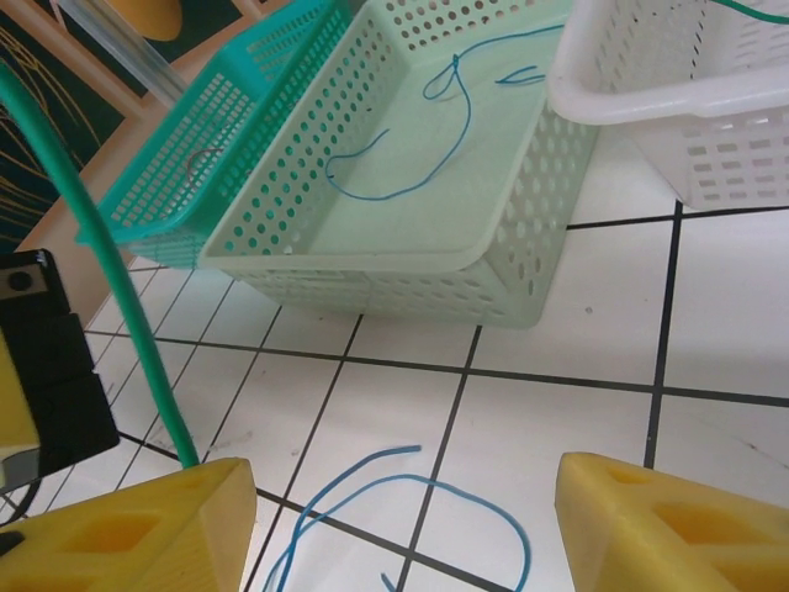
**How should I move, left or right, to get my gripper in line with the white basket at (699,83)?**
Right.

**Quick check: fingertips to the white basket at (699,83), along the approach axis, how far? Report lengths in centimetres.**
10.7 centimetres.

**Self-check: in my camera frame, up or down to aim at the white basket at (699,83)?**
Up.

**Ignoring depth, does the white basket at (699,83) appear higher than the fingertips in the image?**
Yes.

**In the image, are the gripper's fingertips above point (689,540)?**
Yes.

